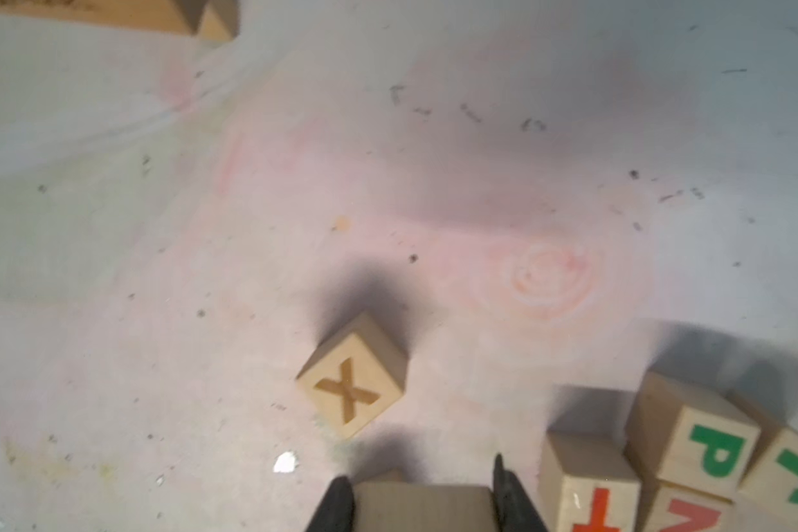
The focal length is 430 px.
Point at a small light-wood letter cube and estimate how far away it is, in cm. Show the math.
Position in the image: (795, 475)
Edge pixels: (745, 496), (792, 429)
Size in the image = √((792 - 745)² + (496 - 429)²) = 82 px
Real size ≈ 2.9 cm
Depth = focal length · real size / size in the image = 430 · 2.9 / 82 = 15.2 cm
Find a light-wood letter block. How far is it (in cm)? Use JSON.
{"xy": [692, 437], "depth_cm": 15.9}
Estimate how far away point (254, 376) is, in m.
0.193
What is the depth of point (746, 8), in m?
0.167
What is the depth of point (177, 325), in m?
0.192
